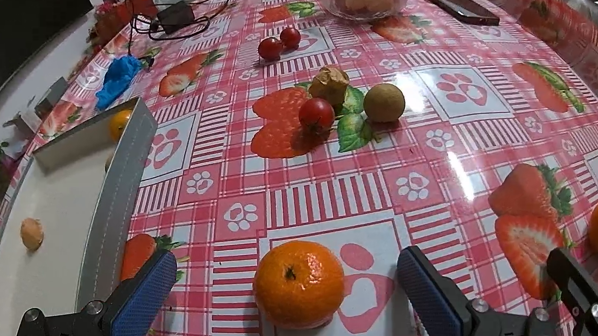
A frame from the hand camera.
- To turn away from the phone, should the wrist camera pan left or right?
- left
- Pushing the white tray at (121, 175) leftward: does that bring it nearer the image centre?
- no
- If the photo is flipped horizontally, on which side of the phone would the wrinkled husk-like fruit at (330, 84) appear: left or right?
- right
